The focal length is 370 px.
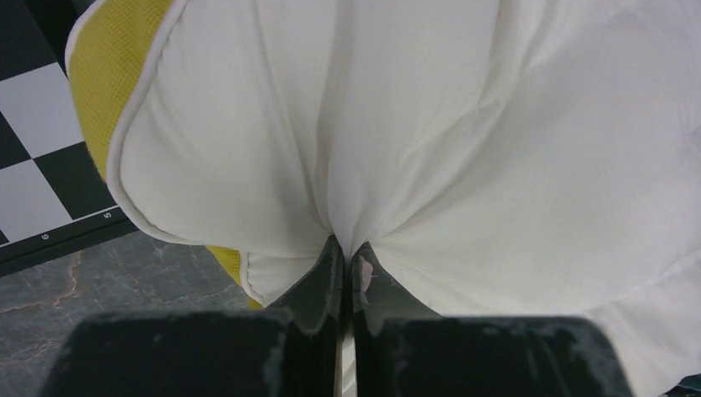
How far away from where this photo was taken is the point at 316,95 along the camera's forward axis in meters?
0.139

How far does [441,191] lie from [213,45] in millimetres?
105

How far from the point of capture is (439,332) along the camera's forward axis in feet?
0.106

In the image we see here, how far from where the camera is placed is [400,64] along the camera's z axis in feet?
0.463

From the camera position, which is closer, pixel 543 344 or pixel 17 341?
pixel 543 344

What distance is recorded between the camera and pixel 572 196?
0.171 metres

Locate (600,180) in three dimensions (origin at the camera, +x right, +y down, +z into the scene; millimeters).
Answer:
(119, -8, 171)

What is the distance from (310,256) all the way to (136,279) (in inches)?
6.29

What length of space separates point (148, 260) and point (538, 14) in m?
0.257

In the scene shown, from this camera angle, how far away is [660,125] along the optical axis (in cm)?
16.9

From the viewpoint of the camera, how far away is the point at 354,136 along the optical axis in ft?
0.469

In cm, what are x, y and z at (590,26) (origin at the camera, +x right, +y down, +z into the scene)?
(10.1, -7.2, 15.1)

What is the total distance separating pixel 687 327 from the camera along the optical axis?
0.669 feet

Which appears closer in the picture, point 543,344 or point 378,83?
point 543,344

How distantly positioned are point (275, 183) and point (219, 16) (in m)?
0.064

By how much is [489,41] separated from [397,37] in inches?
1.49

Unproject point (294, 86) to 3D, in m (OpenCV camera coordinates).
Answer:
(-0.021, -0.042, 0.138)

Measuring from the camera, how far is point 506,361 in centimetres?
3.1

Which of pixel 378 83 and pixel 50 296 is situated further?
pixel 50 296

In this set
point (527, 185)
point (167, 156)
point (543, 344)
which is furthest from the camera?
point (527, 185)

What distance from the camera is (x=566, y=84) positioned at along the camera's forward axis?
156 millimetres

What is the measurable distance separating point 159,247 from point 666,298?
30.5 cm

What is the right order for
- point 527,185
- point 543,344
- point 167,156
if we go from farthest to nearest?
1. point 527,185
2. point 167,156
3. point 543,344
